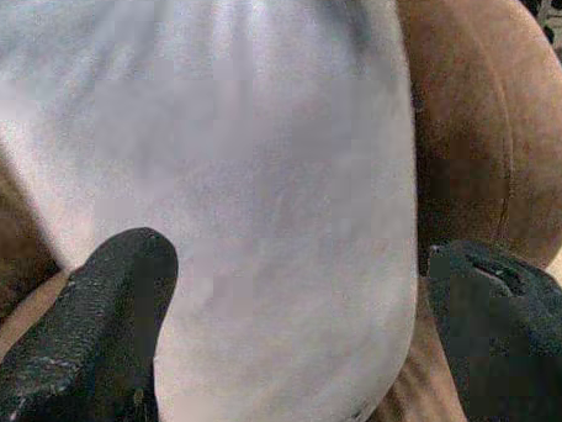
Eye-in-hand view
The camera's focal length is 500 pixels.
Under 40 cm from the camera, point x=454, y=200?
No.

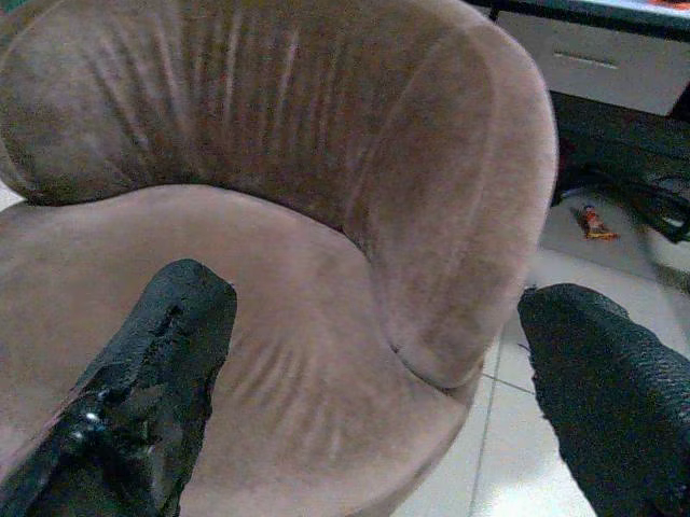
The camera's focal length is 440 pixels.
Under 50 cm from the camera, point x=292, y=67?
No.

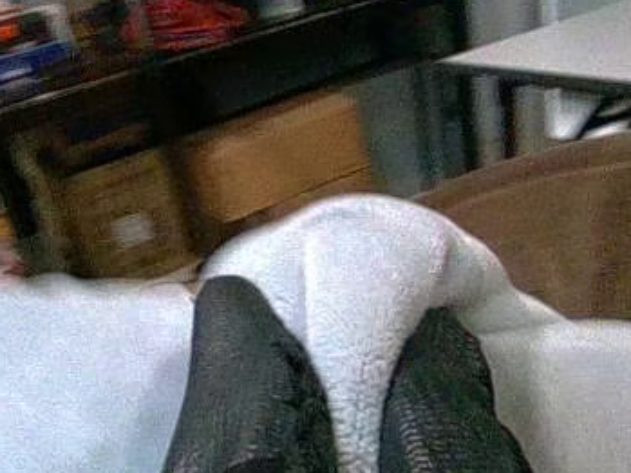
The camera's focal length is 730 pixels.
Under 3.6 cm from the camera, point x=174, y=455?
No.

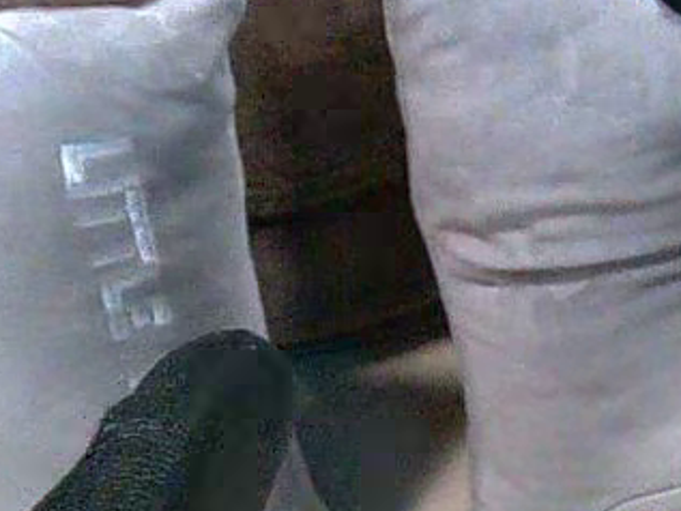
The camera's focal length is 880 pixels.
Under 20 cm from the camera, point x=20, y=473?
No.

